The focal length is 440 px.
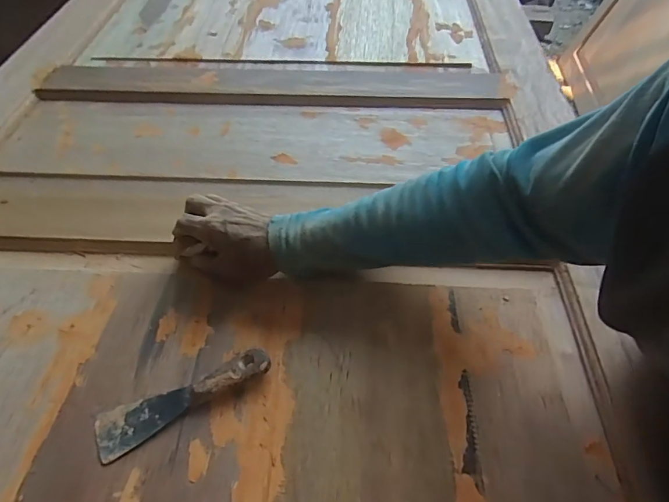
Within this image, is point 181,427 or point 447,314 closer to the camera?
point 181,427

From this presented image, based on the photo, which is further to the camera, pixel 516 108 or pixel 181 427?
pixel 516 108

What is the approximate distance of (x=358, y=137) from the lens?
66.3 cm

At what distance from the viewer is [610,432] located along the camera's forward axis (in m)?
0.41

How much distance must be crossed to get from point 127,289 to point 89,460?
0.18 metres

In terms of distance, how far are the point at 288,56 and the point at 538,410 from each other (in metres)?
0.72

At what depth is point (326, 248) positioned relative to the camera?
1.465ft

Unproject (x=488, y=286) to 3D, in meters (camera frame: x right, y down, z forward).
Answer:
(0.176, 0.041, 0.498)

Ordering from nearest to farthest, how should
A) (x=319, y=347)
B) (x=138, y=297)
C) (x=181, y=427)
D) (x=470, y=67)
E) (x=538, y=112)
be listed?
1. (x=181, y=427)
2. (x=319, y=347)
3. (x=138, y=297)
4. (x=538, y=112)
5. (x=470, y=67)

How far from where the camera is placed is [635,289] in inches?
12.26

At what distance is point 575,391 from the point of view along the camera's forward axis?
42.3 cm

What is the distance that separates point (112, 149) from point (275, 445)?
0.49 metres

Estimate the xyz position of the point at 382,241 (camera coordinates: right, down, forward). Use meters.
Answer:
(0.048, -0.010, 0.438)

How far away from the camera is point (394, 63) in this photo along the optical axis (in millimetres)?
807

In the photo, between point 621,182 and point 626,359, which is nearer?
point 621,182

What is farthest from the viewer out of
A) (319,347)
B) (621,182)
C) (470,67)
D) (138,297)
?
(470,67)

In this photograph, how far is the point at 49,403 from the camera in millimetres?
414

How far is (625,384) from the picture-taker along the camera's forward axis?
425mm

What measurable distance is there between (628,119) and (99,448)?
0.48m

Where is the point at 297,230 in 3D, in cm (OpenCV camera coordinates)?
(-3.8, -2.1, 44.9)

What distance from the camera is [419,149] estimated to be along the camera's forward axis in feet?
2.10

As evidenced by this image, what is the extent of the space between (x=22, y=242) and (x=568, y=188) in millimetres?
602

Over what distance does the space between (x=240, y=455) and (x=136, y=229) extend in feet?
1.03
